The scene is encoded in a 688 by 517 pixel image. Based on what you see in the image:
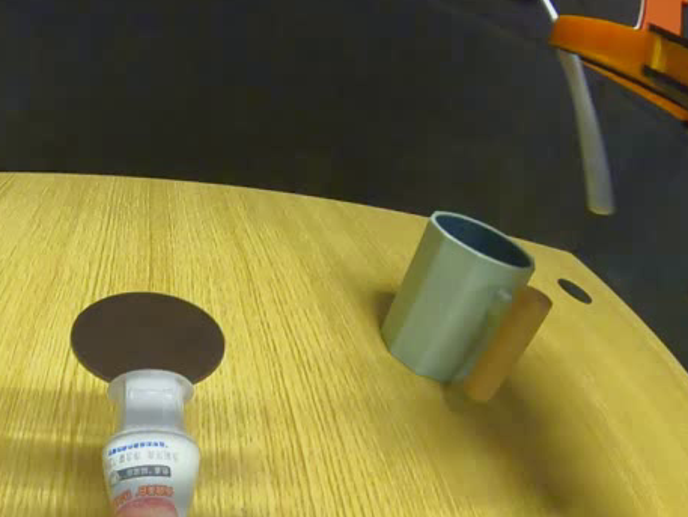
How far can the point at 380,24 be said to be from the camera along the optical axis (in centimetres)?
48.0

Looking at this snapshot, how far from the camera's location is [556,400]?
0.383 meters

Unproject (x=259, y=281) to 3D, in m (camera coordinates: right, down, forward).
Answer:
(-0.068, 0.021, 0.386)

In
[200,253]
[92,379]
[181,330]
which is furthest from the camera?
[200,253]

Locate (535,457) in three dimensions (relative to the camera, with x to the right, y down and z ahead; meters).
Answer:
(0.155, 0.147, 0.311)

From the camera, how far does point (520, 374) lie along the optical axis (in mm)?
395

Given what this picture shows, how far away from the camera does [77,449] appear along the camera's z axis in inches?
7.49

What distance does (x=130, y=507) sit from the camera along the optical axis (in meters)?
0.106

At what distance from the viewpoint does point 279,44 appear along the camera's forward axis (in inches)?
18.42

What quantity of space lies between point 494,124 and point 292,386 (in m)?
0.488

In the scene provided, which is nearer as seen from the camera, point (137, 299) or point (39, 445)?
point (39, 445)

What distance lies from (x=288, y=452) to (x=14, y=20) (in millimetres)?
508

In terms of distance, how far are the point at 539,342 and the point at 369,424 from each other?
0.836 ft

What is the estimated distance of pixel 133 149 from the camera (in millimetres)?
488

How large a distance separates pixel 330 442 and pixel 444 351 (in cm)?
11.7

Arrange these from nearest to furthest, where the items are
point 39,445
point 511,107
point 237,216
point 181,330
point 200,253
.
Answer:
point 39,445, point 181,330, point 200,253, point 237,216, point 511,107

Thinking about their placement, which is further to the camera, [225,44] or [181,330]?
[225,44]

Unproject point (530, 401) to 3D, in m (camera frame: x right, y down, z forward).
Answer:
(0.165, 0.118, 0.368)

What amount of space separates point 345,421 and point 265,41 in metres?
0.416

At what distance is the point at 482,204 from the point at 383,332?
38.0 cm

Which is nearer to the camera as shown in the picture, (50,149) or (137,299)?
(137,299)

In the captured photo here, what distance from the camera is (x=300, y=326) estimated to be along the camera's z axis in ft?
1.142

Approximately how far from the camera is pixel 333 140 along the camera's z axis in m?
0.555
